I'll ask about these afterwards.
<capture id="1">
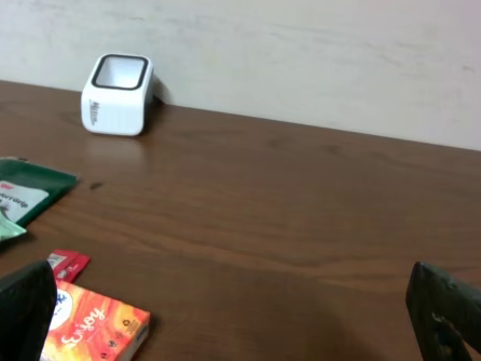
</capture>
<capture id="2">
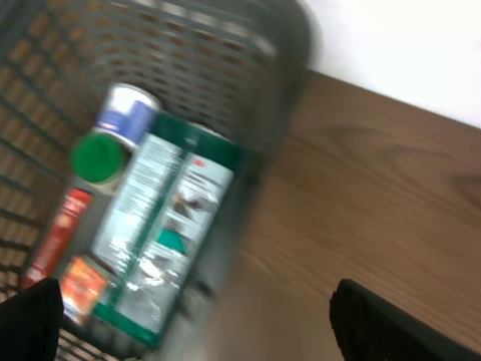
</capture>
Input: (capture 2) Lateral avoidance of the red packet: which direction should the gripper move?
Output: right
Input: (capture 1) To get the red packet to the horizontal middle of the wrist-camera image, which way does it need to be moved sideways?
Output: right
